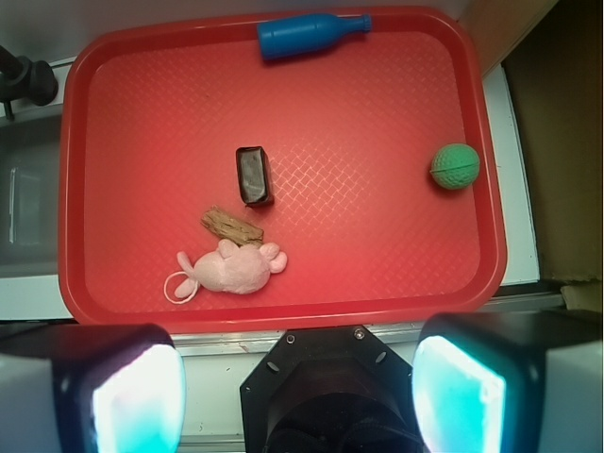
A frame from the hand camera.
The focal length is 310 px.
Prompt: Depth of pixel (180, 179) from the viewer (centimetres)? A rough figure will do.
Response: about 30 cm

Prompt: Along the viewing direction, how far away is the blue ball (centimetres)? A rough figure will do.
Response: not in the image

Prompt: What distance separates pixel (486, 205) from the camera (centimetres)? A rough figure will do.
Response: about 28 cm

